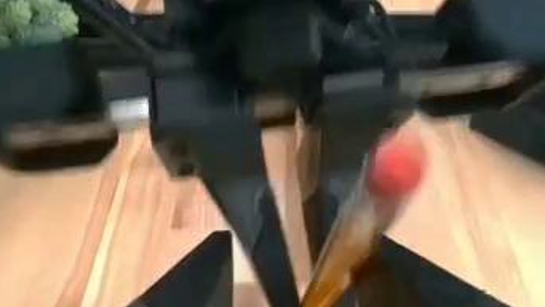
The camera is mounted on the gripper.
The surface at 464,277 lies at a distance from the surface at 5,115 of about 0.275 metres.
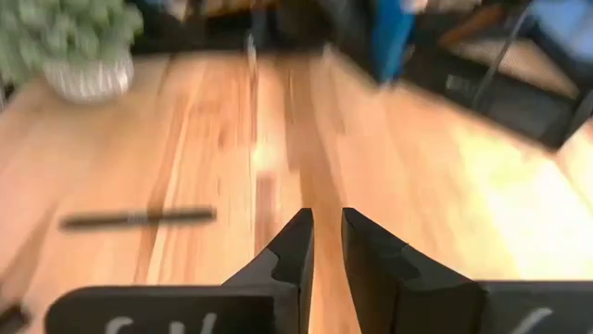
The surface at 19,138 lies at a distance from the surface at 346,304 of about 0.392 metres.
